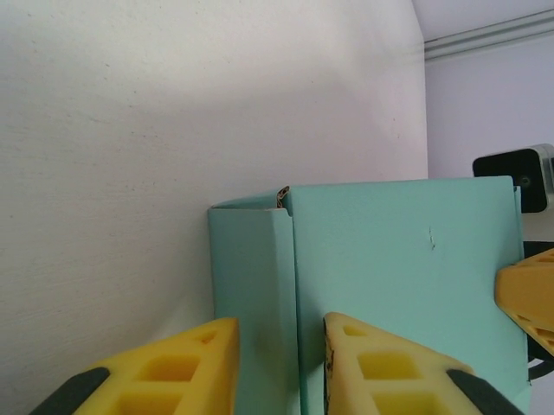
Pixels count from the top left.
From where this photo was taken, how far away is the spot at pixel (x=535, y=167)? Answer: 210 mm.
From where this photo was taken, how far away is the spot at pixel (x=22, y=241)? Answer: 68 mm.
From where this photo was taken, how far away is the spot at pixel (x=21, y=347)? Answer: 67 mm.
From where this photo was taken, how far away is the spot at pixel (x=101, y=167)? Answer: 83 mm.
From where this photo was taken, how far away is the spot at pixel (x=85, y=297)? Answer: 79 mm.
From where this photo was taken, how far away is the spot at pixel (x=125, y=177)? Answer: 89 mm.
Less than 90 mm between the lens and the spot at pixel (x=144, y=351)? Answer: Yes.
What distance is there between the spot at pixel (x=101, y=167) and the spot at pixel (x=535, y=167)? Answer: 242 mm.
